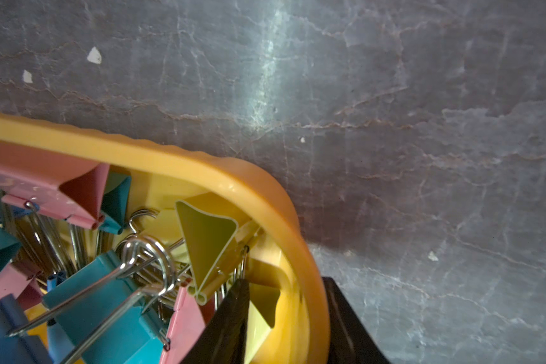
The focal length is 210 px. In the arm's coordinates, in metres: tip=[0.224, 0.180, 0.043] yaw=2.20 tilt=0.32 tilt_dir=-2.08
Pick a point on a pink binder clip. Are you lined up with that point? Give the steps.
Pink binder clip: pixel (57, 180)
Where the gripper would land: (290, 249)
Gap right in the image ≈ -0.091 m
Gap up in the image ≈ 0.048 m
Image right, in the arm's axes = (cos(yaw), sin(yaw)) = (cos(2.20), sin(2.20)) = (-0.589, 0.808)
Image up, in the arm's axes = (-sin(yaw), cos(yaw)) = (-0.808, -0.589)
Move = gap right · image right + gap up · image up = -0.091 · (-0.589, 0.808) + 0.048 · (-0.808, -0.589) = (0.015, -0.102) m
New position = tip + move = (0.224, 0.180) + (0.015, -0.102) = (0.239, 0.078) m
Length of the move = √(0.015² + (-0.102)²) = 0.103 m
Lined up (within 0.02 m)? 0.103 ≥ 0.02, so no
